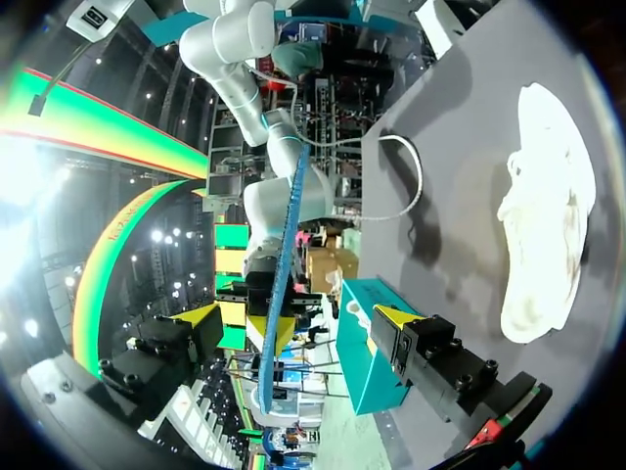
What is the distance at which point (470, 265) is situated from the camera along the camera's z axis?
28.1 centimetres

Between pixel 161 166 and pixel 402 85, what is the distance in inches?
202.70

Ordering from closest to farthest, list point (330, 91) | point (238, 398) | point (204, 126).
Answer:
point (330, 91) → point (204, 126) → point (238, 398)

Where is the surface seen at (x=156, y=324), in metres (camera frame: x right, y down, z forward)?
(-0.064, 0.038, 0.065)

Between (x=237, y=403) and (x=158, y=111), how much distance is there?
10.466 m

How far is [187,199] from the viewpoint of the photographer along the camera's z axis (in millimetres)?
5756

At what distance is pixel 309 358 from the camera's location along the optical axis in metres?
5.003

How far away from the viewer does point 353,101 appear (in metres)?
2.271

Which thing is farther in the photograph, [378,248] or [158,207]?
[158,207]

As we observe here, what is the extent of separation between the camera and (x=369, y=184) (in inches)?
33.25

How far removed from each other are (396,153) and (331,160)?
184.1 cm

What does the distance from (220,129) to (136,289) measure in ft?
15.486

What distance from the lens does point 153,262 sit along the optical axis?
4584mm

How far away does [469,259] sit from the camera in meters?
0.288

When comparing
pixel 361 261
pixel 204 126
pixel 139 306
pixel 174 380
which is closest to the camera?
pixel 174 380

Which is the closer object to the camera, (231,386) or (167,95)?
(167,95)

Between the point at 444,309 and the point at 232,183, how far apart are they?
2.319 meters

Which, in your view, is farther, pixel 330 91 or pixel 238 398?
pixel 238 398

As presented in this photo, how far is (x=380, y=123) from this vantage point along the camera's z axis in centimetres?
67.5

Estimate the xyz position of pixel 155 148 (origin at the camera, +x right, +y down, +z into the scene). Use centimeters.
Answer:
(-352.8, -200.8, 357.1)

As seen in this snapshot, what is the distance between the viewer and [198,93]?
4.818 meters

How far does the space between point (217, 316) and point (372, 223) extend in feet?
2.601

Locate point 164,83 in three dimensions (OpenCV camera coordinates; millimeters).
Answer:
(-3881, -4134, 3506)
